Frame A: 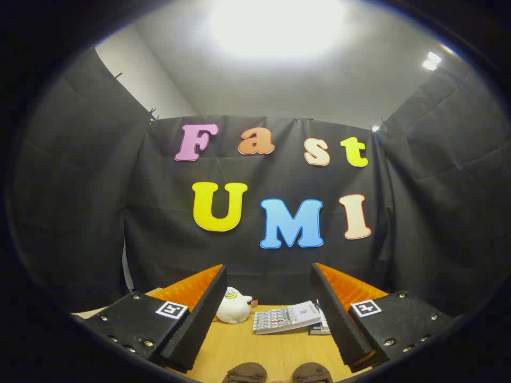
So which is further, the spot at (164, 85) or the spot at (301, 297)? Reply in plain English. The more distant is the spot at (164, 85).
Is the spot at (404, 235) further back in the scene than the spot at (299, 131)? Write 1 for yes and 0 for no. 0
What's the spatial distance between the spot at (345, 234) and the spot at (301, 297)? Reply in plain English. It's about 48.9 cm.
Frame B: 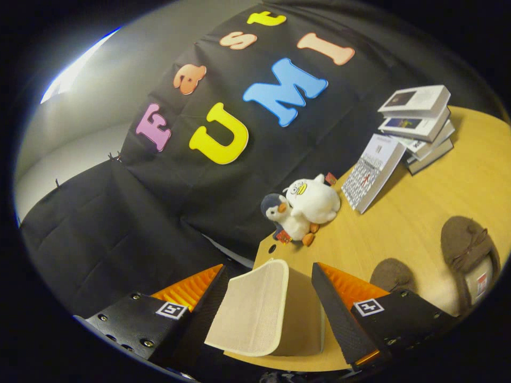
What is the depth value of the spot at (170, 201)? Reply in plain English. The depth is 115.1 cm.
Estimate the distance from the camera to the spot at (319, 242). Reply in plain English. The spot at (319, 242) sits about 53.5 cm away.
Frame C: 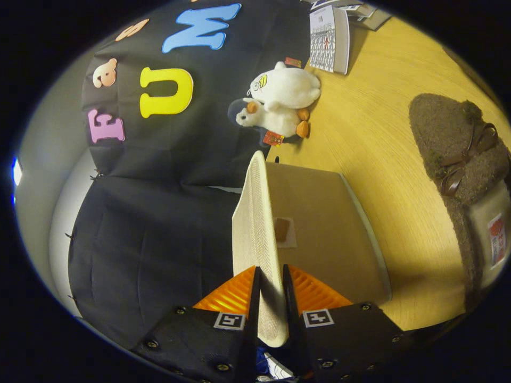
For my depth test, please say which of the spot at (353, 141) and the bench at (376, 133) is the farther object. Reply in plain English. The spot at (353, 141) is further away.
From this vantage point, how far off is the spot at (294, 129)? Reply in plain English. Looks like 44.1 cm.
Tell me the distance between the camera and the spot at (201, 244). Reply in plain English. It's about 88.7 cm away.
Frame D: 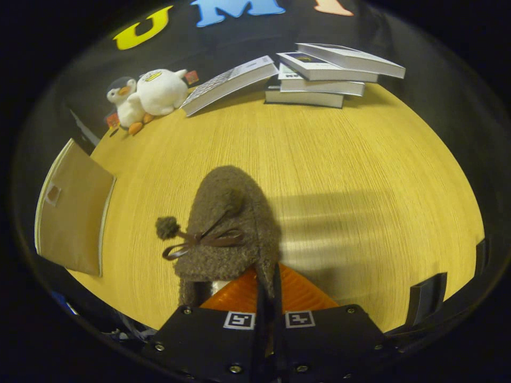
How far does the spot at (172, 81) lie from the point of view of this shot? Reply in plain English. 37.4 cm or so.
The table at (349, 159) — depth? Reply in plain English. 23.1 cm, roughly.
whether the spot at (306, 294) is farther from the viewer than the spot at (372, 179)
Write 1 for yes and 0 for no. 0
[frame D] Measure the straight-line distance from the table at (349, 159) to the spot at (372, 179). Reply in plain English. 4.9 cm or so.
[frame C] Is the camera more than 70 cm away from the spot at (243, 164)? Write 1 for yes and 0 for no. 1
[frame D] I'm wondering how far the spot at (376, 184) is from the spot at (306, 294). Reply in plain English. It's about 19.9 cm.
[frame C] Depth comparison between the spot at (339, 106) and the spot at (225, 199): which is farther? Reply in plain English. The spot at (225, 199) lies farther out.
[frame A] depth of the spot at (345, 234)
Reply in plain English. The depth is 89.4 cm.
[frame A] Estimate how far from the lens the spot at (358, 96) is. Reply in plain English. Estimated at 163.0 cm.
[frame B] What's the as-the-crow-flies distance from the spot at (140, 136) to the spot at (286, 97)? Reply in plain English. It's about 106.5 cm.
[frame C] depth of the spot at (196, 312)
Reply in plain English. Looks like 6.7 cm.
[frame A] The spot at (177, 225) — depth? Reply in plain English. I'd estimate 96.8 cm.
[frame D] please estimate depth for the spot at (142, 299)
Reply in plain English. It's roughly 19.0 cm from the lens.
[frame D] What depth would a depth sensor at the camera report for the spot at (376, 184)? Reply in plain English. It's 20.3 cm away.
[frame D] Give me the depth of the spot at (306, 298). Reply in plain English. 8.3 cm or so.
